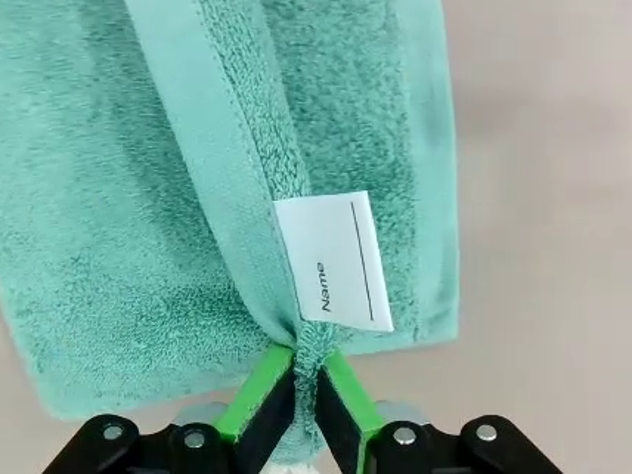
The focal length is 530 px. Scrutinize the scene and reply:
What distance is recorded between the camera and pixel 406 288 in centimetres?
20.2

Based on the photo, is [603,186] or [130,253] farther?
[603,186]

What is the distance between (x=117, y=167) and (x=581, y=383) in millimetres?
231

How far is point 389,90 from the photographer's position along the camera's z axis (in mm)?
179

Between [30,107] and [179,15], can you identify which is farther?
[30,107]

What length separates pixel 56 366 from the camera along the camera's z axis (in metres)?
0.197

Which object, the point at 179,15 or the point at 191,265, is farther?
the point at 191,265

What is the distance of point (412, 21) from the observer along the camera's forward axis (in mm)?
174

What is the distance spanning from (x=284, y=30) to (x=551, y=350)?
18.0 centimetres

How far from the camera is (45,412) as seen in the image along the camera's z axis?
0.206m

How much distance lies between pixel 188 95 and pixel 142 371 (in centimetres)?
11.0

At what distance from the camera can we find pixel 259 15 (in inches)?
6.20

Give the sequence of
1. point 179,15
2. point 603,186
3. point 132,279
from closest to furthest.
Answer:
1. point 179,15
2. point 132,279
3. point 603,186

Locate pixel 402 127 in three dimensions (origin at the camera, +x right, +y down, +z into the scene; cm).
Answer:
(3.1, -3.8, 18.4)

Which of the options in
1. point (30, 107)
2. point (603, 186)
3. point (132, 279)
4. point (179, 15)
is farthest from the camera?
point (603, 186)

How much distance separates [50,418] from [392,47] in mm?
206

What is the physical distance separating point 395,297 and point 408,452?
0.349ft

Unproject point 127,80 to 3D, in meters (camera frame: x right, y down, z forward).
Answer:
(-0.063, -0.053, 0.167)

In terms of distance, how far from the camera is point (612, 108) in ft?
0.641

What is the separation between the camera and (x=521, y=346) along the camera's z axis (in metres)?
0.224

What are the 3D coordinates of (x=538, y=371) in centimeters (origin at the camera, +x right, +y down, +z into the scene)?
(10.4, 6.2, 23.0)

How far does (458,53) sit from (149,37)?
10.7cm

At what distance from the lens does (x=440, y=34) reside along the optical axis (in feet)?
0.584
